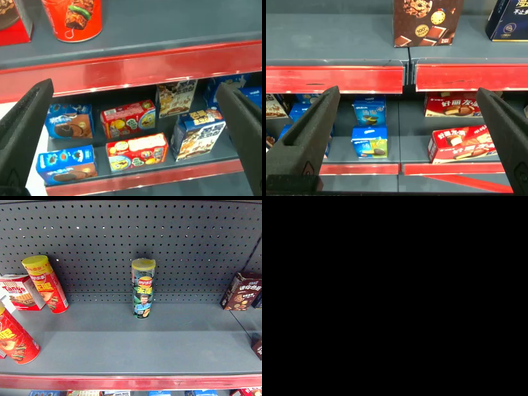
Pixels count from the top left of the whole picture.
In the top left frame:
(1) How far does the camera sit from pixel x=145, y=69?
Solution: 29.1 cm.
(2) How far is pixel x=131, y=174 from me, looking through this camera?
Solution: 58.3 cm.
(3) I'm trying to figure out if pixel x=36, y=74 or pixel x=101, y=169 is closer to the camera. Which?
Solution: Pixel x=36, y=74.
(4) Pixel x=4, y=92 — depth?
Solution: 27.5 cm.
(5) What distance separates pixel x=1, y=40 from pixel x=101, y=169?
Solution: 42.0 cm.
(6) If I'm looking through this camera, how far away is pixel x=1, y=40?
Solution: 29.1 cm.
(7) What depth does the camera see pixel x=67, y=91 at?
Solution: 28.9 cm.
